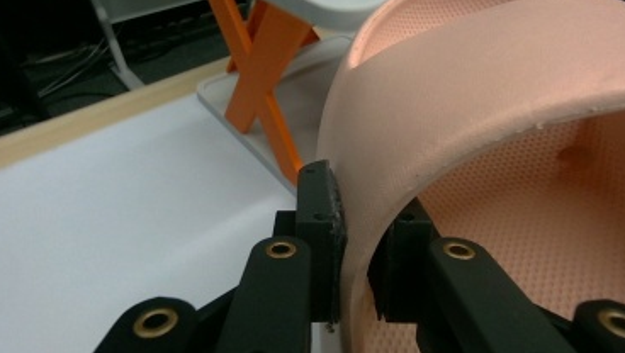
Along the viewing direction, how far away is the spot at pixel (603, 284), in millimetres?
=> 143 mm.
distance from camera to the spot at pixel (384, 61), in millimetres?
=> 97 mm.
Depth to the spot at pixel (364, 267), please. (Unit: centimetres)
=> 7.9 cm.
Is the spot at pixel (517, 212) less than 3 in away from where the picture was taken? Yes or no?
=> No.
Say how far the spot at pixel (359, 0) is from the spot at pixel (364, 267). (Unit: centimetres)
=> 15.7 cm.
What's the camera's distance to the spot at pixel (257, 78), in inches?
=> 11.1 in.
